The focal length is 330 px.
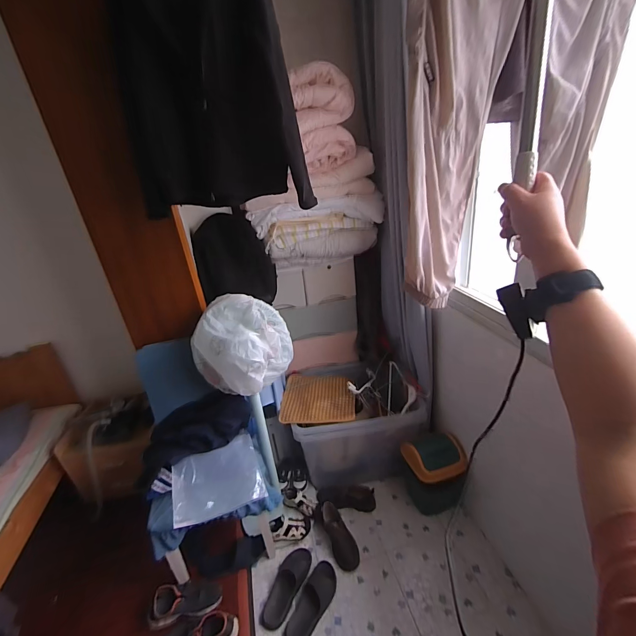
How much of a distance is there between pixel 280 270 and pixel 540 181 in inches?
55.44

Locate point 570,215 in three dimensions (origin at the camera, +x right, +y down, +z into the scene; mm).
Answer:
(579, -235, 750)

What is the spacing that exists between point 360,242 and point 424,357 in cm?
68.1

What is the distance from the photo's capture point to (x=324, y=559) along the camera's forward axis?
1.512 meters

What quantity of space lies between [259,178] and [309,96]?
19.29 inches

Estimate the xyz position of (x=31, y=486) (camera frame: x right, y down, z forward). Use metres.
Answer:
(-1.421, 0.835, 1.621)

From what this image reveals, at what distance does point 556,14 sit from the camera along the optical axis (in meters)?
0.569

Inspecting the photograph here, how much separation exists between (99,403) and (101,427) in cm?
45.3

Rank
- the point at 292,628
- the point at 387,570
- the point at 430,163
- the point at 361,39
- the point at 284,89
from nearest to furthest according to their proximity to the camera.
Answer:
the point at 430,163 < the point at 284,89 < the point at 292,628 < the point at 387,570 < the point at 361,39

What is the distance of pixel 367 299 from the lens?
1.946 m

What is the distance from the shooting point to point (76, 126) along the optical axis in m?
1.122

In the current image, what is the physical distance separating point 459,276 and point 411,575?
1.310 meters

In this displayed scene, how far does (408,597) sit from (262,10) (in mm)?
2123

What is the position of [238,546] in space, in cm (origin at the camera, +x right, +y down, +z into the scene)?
(-37.6, 107.6, 153.7)

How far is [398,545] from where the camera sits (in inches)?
60.45

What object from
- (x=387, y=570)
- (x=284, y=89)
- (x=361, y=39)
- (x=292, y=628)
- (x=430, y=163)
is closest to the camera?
(x=430, y=163)

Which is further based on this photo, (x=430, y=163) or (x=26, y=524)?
(x=26, y=524)

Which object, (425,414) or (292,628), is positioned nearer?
(292,628)

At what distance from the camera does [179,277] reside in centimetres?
142.3

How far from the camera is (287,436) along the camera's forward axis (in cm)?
196.1

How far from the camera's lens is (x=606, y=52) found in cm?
63.1

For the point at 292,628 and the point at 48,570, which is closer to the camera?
the point at 292,628

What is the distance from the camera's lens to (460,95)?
57.3 centimetres
